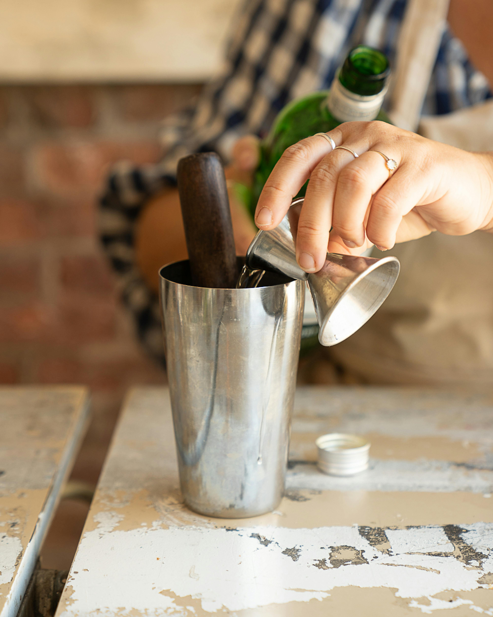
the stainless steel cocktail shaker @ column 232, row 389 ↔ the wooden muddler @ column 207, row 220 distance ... 108 mm
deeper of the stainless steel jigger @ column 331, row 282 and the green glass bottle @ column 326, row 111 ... The green glass bottle
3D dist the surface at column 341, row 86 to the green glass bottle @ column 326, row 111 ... 64 mm
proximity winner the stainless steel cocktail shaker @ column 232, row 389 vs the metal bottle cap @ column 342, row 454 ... The stainless steel cocktail shaker
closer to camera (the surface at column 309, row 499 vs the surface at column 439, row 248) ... The surface at column 309, row 499
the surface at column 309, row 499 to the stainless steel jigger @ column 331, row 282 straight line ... 177 mm
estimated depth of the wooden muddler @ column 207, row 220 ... 551 mm
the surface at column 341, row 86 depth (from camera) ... 597 mm
